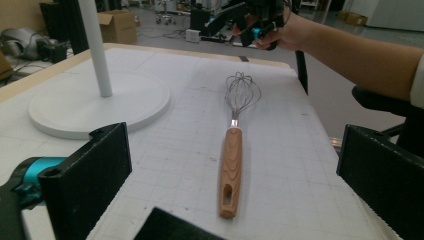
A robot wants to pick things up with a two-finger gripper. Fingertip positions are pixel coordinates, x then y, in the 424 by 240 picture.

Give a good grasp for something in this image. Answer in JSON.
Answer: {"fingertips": [[212, 166], [250, 172]]}

